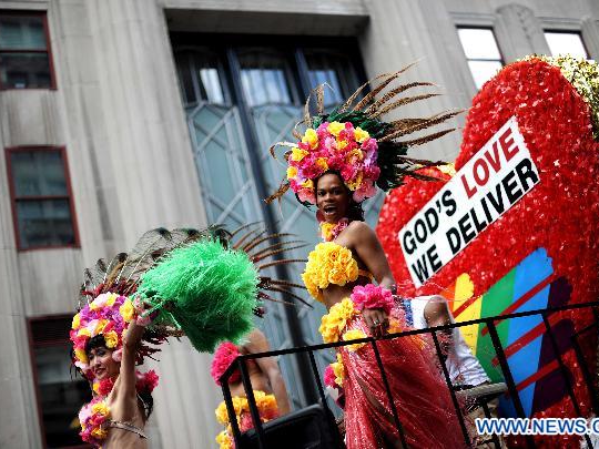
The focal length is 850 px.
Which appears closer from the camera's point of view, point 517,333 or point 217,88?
point 517,333

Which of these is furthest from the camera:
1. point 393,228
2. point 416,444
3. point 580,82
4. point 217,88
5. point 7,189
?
point 217,88

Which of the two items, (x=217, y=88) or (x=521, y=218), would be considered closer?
(x=521, y=218)

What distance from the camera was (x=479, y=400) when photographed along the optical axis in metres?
5.19

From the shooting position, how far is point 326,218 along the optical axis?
5.06 m

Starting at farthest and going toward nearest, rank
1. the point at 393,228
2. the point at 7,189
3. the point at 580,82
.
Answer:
1. the point at 7,189
2. the point at 393,228
3. the point at 580,82

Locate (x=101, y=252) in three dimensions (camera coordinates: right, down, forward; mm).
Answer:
(-2226, 312, 9547)

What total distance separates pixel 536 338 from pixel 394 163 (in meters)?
1.57

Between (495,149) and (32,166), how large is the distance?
5851 millimetres

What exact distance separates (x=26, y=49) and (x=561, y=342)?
7788mm

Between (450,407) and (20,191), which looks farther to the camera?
(20,191)

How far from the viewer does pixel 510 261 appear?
6.13 metres

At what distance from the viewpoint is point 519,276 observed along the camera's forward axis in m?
6.04

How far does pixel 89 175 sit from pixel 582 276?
624 cm

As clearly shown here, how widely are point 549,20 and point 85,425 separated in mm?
10752

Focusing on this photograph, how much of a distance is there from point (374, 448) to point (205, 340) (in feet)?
3.30

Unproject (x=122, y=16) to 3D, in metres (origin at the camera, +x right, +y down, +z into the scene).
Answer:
(-2.20, -2.59, 10.55)

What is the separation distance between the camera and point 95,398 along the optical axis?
4927 mm

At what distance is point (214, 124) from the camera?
11176mm

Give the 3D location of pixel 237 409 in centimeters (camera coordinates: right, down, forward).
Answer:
(-45, 136, 623)

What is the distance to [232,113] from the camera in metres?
11.4

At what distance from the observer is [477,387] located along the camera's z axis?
205 inches

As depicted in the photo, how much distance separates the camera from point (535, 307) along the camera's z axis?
5.85 metres
